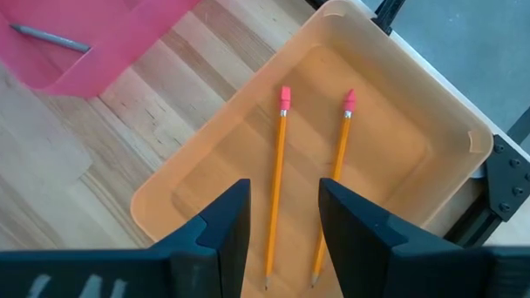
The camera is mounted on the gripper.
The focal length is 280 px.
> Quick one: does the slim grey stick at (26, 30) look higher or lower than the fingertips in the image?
higher
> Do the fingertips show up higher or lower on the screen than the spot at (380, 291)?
higher
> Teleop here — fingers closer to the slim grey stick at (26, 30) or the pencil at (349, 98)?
the pencil
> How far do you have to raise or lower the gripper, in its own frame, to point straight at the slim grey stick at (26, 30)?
up 62 mm
